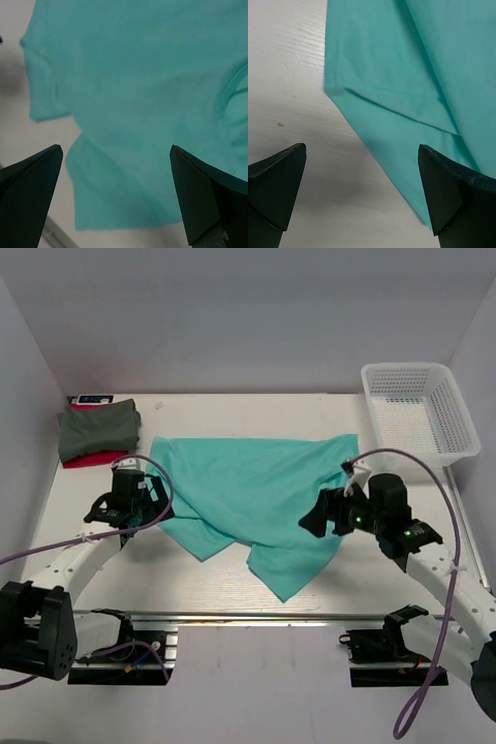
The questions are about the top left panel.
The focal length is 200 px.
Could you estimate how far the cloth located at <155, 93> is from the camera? 30.3 cm, roughly.
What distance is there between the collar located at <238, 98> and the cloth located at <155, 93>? Around 11.0 cm, point to point.
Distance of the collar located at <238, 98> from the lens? 25.2 cm.
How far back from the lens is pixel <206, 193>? Depth: 8.6 cm.
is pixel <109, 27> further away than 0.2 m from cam Yep
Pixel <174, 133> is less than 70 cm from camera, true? Yep
